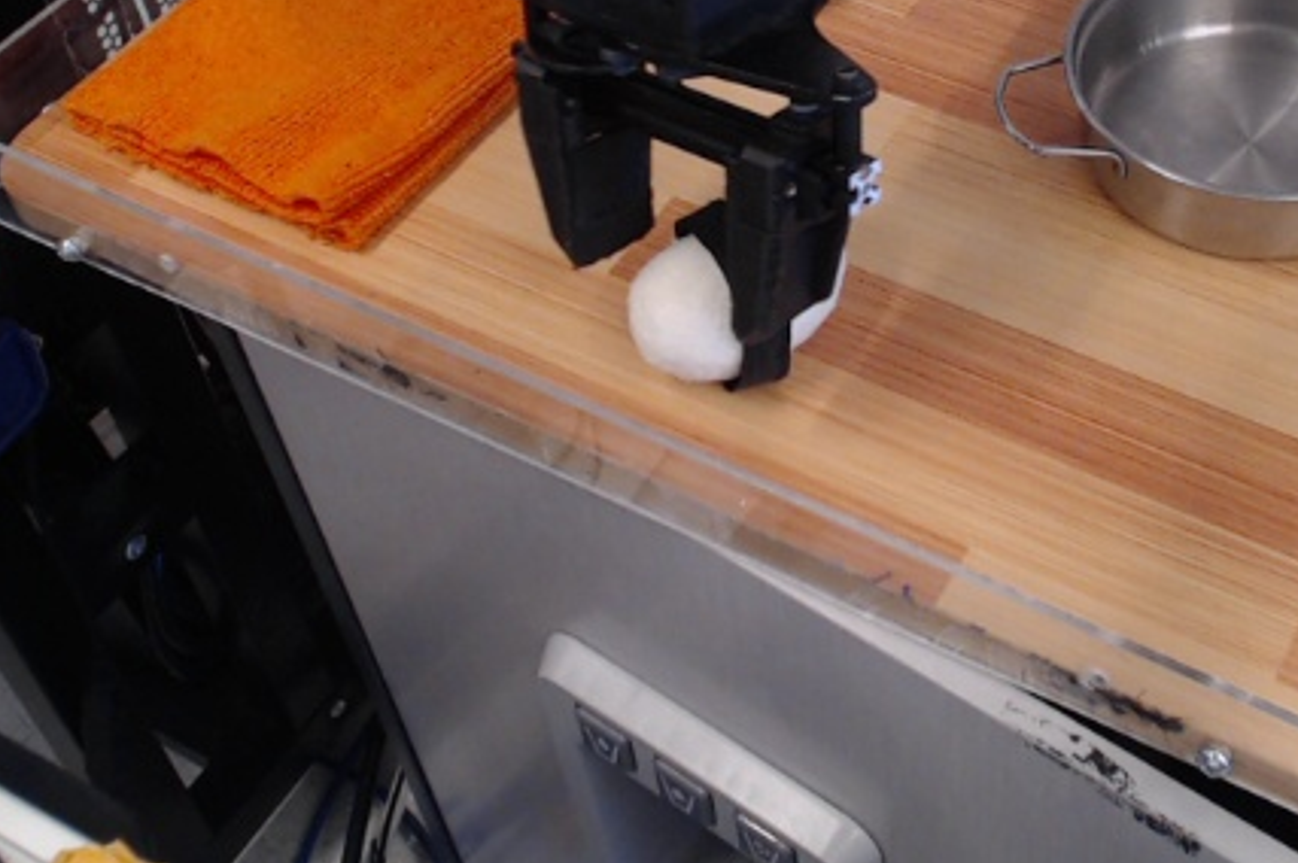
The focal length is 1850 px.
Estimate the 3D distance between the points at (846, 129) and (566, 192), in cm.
8.3
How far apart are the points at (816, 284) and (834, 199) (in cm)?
3.8
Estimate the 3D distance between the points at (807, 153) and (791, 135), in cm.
0.5
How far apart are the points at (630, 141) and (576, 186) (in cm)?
1.8
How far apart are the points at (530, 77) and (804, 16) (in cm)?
6.4
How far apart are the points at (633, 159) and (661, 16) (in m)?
0.07
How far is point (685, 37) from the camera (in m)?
0.38
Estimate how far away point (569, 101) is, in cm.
41.2
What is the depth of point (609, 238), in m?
0.44
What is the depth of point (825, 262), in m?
0.41
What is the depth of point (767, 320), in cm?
39.4
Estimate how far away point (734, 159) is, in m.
0.38
